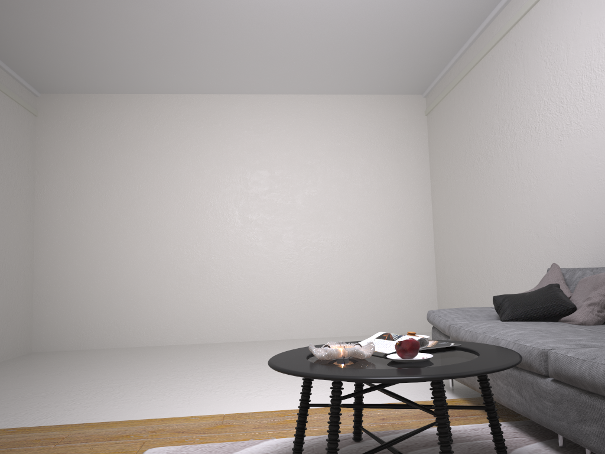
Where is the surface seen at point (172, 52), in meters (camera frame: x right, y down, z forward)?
(-1.61, -1.87, 5.59)

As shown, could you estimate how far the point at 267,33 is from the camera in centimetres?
525

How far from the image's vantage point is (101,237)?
6.53 m

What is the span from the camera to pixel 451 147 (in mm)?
6280

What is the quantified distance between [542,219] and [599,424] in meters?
2.74

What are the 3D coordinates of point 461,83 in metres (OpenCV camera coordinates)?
(1.56, -1.63, 5.91)

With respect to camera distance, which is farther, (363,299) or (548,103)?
(363,299)

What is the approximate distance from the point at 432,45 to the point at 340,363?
15.2ft

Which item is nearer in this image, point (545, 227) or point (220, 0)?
point (545, 227)

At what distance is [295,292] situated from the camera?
6.73 metres

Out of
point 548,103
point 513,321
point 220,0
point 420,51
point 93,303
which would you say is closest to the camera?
point 513,321

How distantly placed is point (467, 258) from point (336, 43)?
2741 mm

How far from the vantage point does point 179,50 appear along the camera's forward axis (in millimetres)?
5550

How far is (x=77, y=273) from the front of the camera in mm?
6457

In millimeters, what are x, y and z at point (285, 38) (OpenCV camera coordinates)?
(-388, -1938, 5358)

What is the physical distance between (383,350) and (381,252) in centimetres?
486

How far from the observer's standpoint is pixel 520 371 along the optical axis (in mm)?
2318

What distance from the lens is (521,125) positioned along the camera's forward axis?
15.0 feet

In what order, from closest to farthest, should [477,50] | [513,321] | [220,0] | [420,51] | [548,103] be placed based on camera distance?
[513,321] → [548,103] → [220,0] → [477,50] → [420,51]

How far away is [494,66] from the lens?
506 cm

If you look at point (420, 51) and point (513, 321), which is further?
point (420, 51)

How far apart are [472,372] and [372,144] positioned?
568cm

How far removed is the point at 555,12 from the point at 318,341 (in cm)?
419
